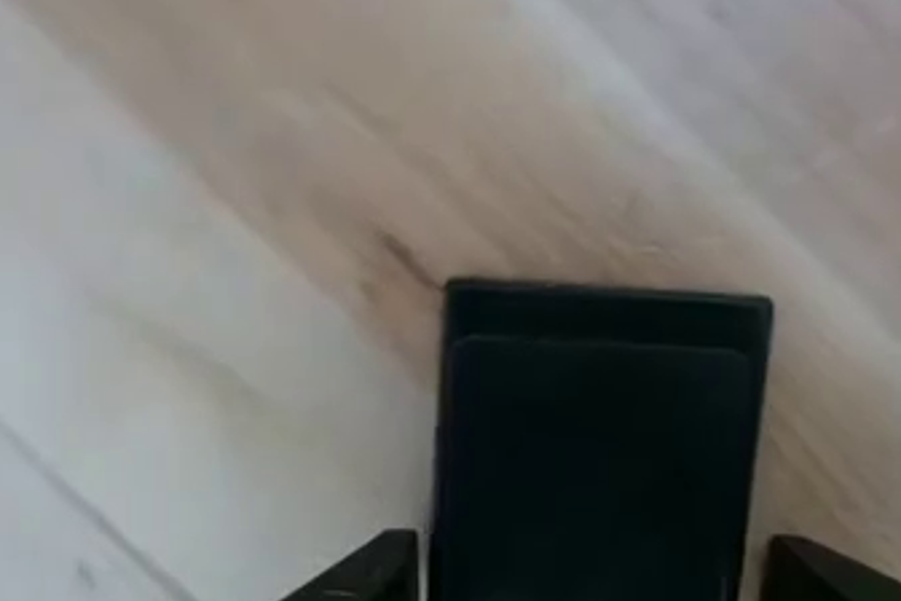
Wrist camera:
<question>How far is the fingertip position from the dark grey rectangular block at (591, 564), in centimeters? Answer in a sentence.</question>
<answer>The gap between the jaw tips and the dark grey rectangular block at (591, 564) is about 0.7 centimeters.</answer>
